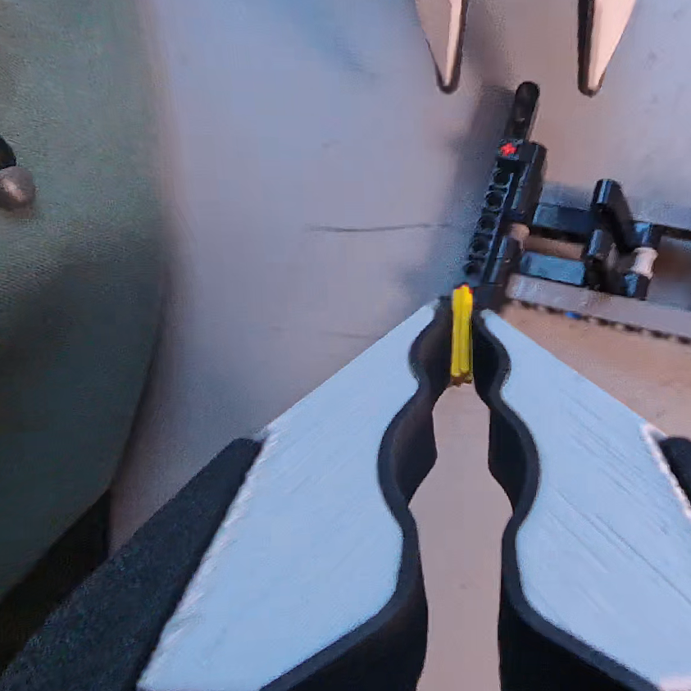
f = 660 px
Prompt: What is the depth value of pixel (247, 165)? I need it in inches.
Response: 9.5 inches

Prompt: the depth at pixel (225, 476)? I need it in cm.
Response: 9.3 centimeters

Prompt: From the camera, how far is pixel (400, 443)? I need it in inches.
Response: 3.8 inches

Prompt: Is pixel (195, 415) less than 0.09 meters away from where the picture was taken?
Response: nope

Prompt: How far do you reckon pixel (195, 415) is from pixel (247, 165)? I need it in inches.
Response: 3.4 inches

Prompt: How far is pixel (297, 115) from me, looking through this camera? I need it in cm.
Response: 24.2 centimeters

